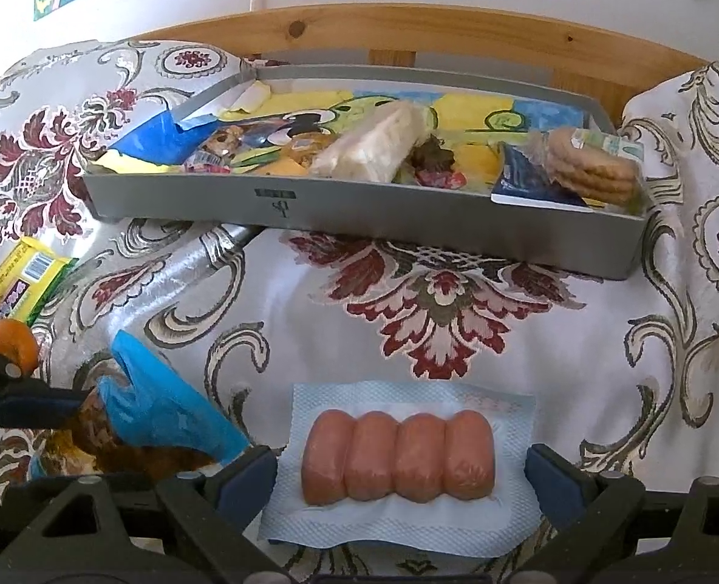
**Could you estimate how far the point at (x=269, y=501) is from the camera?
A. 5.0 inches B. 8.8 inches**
A

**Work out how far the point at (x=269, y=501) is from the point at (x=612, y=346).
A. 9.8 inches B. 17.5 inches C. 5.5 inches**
C

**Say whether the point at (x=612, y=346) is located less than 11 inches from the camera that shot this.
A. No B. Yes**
B

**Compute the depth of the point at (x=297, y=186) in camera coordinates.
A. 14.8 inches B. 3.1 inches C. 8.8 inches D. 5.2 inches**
C

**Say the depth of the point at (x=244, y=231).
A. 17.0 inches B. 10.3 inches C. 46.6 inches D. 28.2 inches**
B

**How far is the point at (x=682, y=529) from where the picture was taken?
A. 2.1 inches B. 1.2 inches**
A

